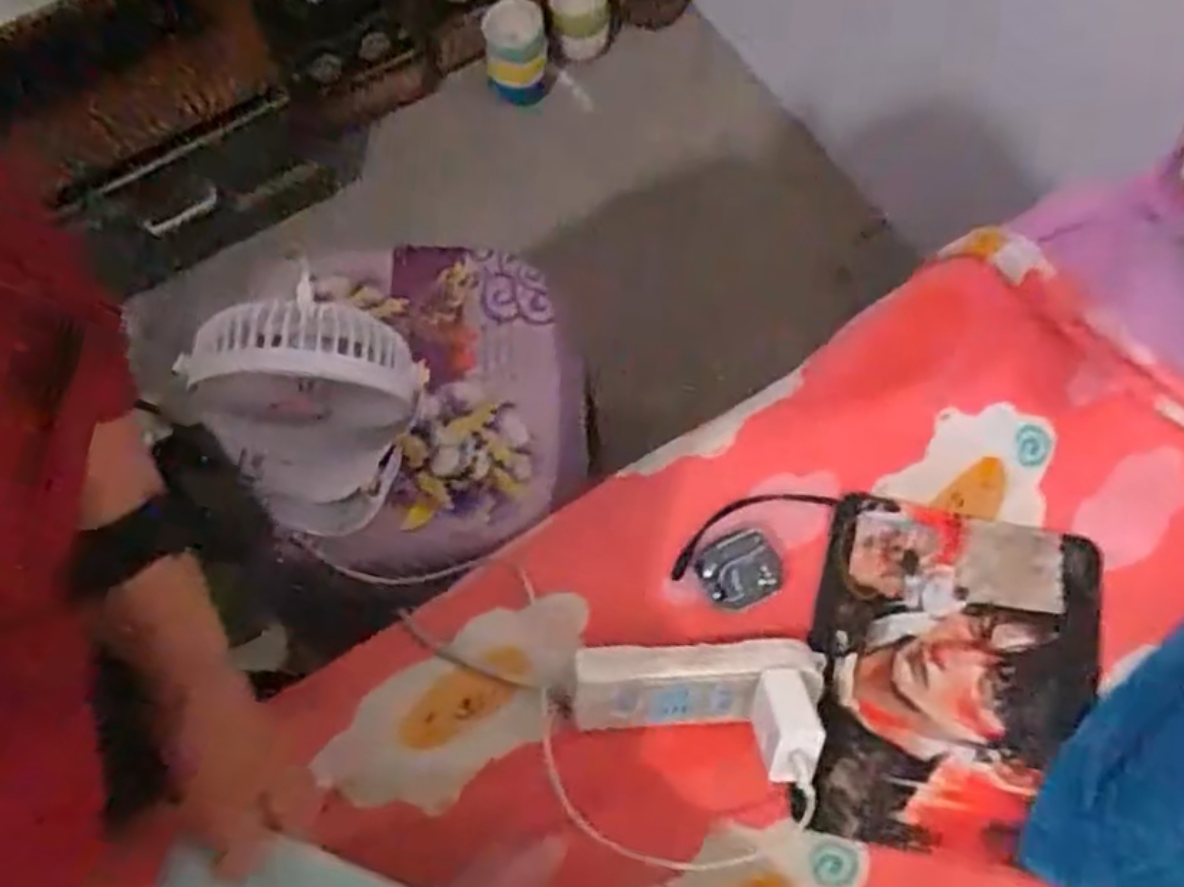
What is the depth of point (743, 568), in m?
0.623
